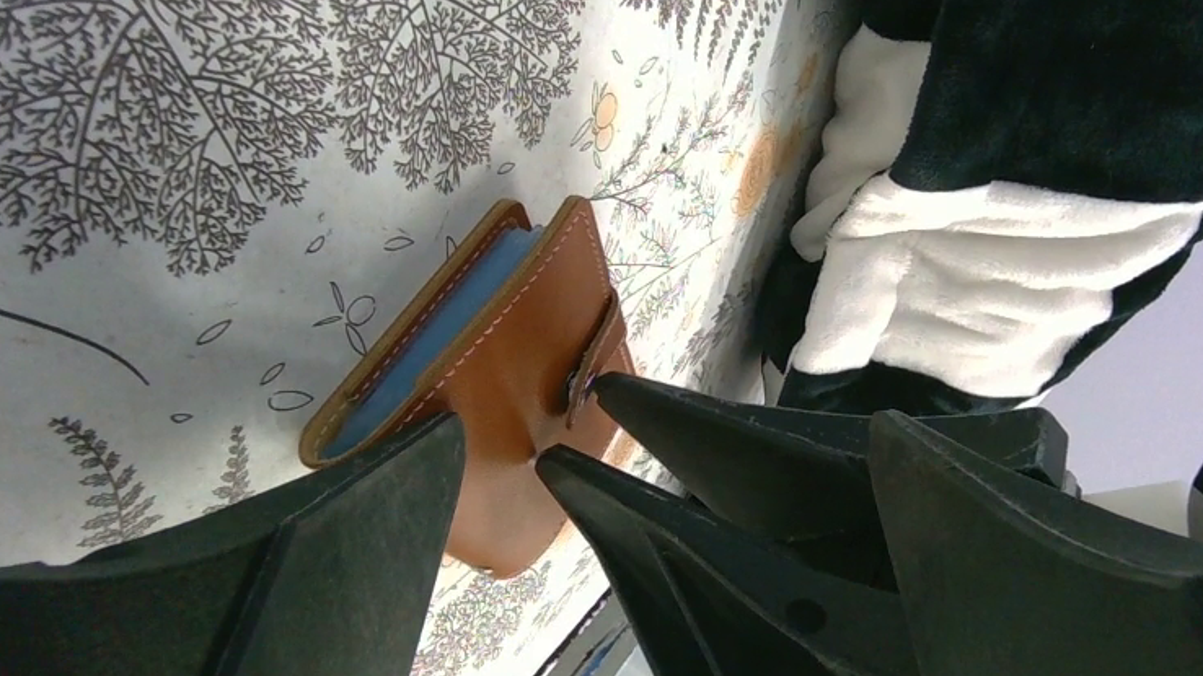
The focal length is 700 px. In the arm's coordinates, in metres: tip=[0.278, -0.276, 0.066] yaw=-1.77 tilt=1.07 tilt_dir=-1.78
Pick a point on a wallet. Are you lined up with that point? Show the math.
Wallet: pixel (502, 341)
Spot straight below the gripper: (524, 350)
Gap right in the picture ~ -0.005 m
Gap up in the picture ~ 0.008 m
Picture right, in the arm's axes = (cos(yaw), sin(yaw)) = (cos(-1.77), sin(-1.77)) = (-0.198, -0.980)
Picture up, in the arm's axes = (-sin(yaw), cos(yaw)) = (0.980, -0.198)
Move = gap right * picture right + gap up * picture up = -0.005 * (-0.198, -0.980) + 0.008 * (0.980, -0.198) = (0.009, 0.003) m
Target = tip + move = (0.278, -0.276) + (0.009, 0.003) = (0.287, -0.273) m
Distance to move = sqrt(0.009**2 + 0.003**2) = 0.009 m
Lined up (within 0.02 m)? 0.009 < 0.02, so yes
